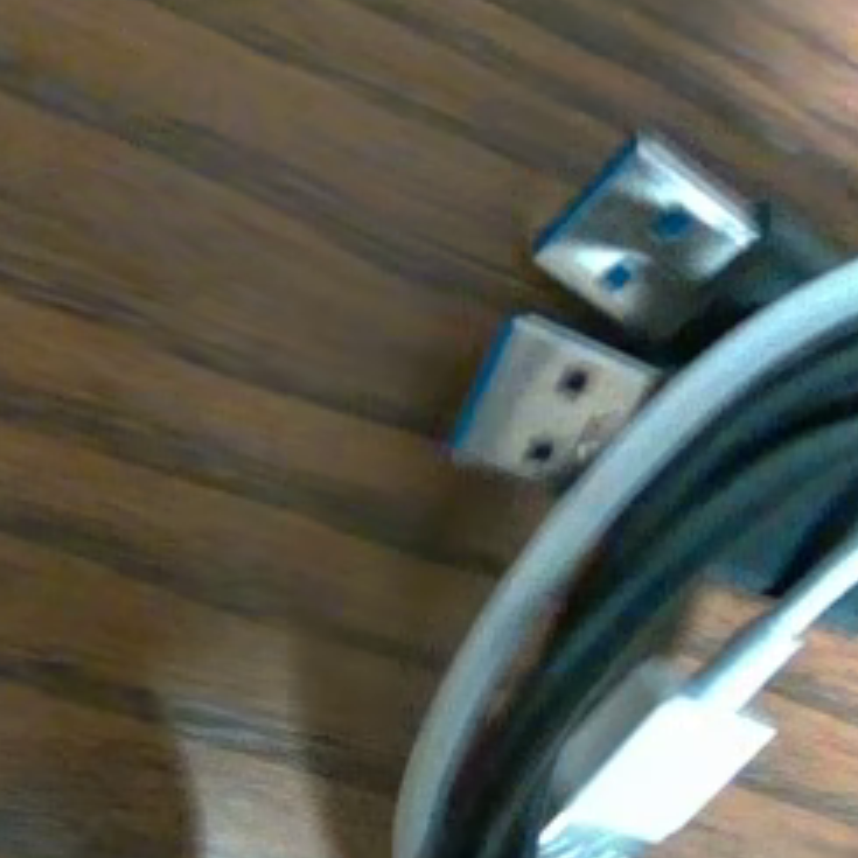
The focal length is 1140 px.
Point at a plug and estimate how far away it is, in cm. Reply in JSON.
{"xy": [562, 386], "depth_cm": 9.6}
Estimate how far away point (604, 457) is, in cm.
9.7
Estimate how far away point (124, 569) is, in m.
0.091
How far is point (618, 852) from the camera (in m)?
0.110
